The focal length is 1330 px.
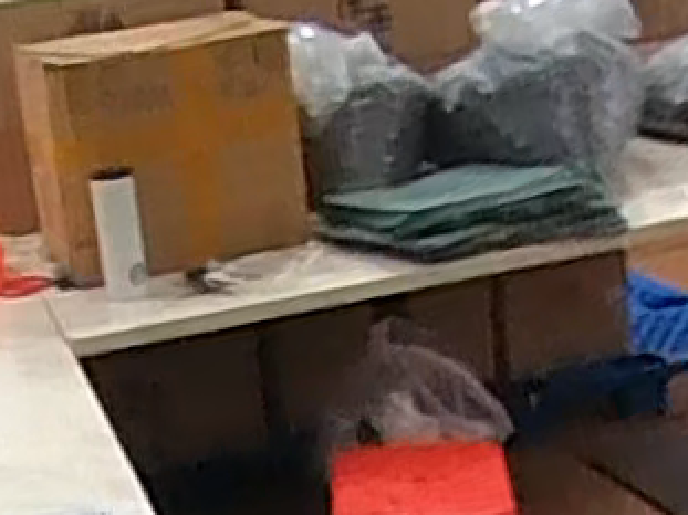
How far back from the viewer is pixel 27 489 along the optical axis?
153.2cm

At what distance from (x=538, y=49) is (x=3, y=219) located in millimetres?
1078

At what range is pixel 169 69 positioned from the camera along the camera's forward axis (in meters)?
2.152

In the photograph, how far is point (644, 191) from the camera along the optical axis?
100.51 inches

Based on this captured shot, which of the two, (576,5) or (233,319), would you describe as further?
(576,5)

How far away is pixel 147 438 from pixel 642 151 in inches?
43.55

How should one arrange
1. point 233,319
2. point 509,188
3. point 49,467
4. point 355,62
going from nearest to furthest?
point 49,467 < point 233,319 < point 509,188 < point 355,62

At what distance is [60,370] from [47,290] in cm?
39.4

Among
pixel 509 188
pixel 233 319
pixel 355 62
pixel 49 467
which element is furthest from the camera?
pixel 355 62

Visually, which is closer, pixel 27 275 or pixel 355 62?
pixel 27 275

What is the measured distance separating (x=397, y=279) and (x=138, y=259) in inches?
17.07

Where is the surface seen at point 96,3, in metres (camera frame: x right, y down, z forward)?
(-0.474, -0.487, 2.541)

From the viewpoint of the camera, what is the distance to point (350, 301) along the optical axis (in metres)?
2.199

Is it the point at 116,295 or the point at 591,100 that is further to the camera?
the point at 591,100

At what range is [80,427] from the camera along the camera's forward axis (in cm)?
165.9

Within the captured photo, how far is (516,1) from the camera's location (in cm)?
257.4

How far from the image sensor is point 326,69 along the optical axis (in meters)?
2.497

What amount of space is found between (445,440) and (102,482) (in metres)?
0.874

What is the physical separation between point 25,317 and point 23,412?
44.8 centimetres

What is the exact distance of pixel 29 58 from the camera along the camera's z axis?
7.937 feet

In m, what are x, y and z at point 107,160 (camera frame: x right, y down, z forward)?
(-0.378, -0.157, 2.118)

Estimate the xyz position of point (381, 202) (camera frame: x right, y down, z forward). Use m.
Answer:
(0.063, -0.095, 2.336)

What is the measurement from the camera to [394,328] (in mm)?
2517
